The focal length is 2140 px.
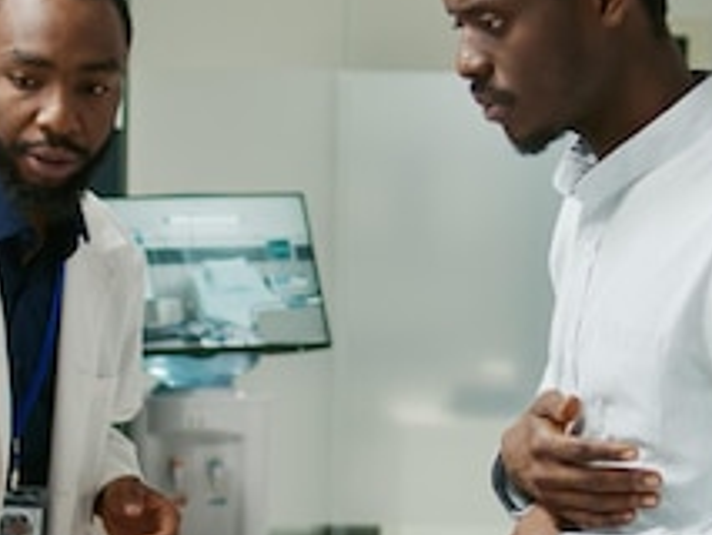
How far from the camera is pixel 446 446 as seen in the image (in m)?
7.21

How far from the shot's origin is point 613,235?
6.61ft

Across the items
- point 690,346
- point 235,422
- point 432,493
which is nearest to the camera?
point 690,346

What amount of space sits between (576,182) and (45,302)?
836mm

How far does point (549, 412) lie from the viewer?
1981mm

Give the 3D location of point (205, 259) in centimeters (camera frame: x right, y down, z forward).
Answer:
(-37, -2, 532)

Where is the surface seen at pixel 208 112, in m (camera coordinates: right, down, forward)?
(-0.49, -0.52, 7.12)

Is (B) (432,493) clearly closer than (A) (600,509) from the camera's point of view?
No

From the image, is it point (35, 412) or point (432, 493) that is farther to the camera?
point (432, 493)

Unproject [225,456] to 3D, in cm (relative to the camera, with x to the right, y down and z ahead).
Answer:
(-31, 45, 505)

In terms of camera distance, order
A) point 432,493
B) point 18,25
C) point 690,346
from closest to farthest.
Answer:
1. point 690,346
2. point 18,25
3. point 432,493

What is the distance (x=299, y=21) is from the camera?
7.54 metres

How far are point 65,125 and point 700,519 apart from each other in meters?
0.90

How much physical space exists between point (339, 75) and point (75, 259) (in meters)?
4.56

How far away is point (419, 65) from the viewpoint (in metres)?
7.29

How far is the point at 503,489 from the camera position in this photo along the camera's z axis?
2.17 m

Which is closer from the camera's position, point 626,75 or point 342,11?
point 626,75

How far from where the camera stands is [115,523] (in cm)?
265

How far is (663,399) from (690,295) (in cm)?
10

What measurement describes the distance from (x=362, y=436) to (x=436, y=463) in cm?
26

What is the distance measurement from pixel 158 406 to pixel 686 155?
126 inches

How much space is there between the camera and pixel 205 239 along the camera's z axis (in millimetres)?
5375

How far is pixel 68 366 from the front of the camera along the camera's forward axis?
2617 mm
